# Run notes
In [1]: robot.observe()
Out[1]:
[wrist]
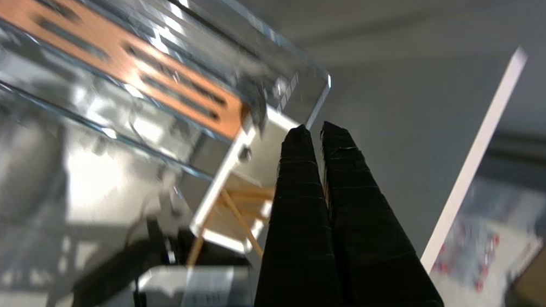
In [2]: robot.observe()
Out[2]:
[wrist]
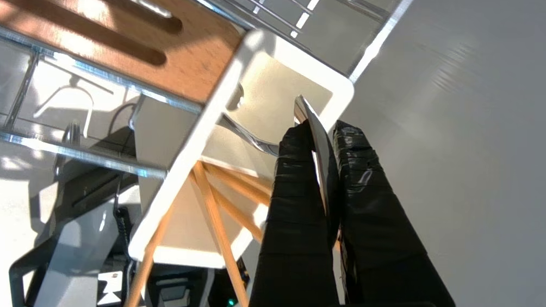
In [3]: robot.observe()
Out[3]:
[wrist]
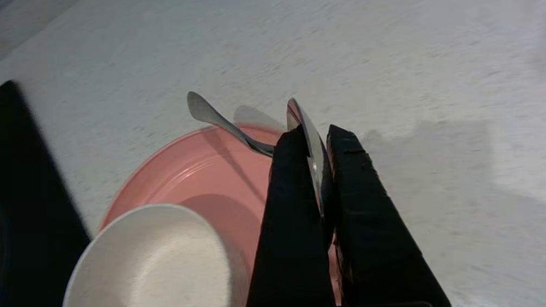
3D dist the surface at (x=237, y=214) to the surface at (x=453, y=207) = 15 cm
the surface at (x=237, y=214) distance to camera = 27 cm
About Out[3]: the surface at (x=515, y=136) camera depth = 24 cm
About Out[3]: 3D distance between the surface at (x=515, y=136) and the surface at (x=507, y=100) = 3 cm
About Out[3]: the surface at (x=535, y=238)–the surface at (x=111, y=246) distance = 28 cm
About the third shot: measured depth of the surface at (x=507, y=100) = 25 cm
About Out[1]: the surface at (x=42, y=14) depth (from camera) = 30 cm
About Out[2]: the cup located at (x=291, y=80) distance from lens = 21 cm
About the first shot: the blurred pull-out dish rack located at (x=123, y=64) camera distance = 33 cm
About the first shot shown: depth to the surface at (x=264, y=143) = 40 cm
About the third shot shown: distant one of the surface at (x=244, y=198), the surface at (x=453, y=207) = the surface at (x=244, y=198)
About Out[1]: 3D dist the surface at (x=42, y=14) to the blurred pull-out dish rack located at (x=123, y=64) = 7 cm
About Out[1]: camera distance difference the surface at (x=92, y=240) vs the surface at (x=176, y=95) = 53 cm
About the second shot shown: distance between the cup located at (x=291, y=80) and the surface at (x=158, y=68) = 7 cm
